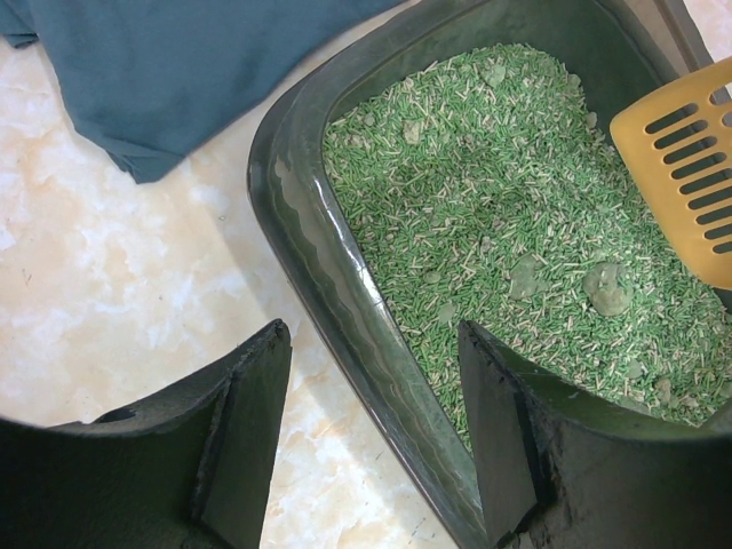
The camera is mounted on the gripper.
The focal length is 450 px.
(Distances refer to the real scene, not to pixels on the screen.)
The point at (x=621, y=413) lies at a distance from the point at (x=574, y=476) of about 18 millimetres.
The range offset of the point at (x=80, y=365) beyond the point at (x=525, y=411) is 185 millimetres.
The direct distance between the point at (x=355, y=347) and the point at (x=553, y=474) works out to 157 millimetres.
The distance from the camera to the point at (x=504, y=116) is 303 millimetres.
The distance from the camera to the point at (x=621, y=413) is 76 millimetres.
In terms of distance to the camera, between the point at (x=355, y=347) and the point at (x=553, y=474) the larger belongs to the point at (x=355, y=347).
